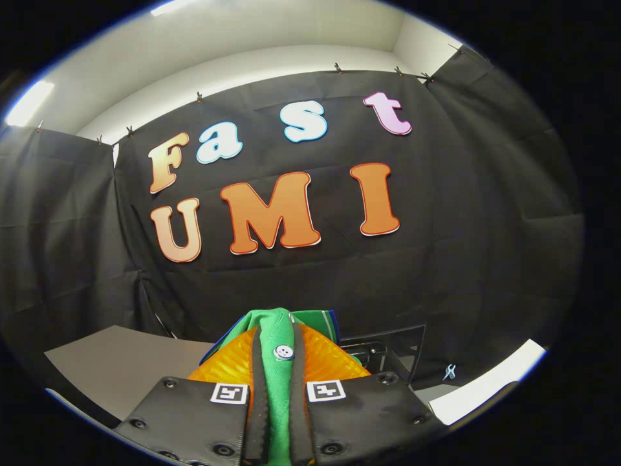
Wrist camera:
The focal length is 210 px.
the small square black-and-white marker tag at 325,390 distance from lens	6.0 cm
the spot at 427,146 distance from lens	79.5 cm
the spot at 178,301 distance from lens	98.5 cm
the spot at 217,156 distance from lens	89.3 cm
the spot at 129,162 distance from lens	91.3 cm
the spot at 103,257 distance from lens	72.9 cm
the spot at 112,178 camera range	84.5 cm
